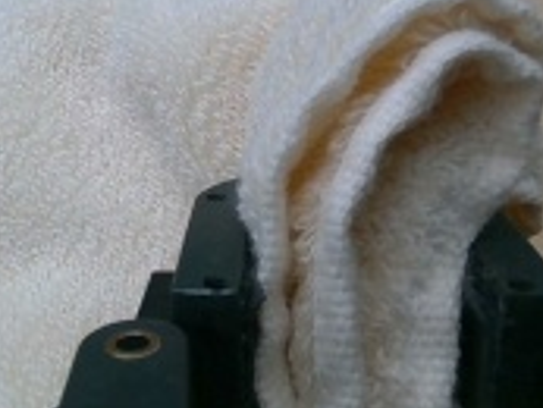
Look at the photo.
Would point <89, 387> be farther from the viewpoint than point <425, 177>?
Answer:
no
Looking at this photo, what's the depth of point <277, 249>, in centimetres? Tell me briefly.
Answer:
The range from the camera to point <277, 249> is 8.1 cm.
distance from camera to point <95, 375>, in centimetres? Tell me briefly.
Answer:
Along the camera's viewing axis, point <95, 375> is 6.6 cm out.
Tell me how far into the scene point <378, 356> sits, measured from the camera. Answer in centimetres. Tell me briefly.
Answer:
Point <378, 356> sits 8.2 cm from the camera.
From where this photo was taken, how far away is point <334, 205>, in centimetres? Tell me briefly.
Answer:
Point <334, 205> has a depth from the camera of 7.7 cm.
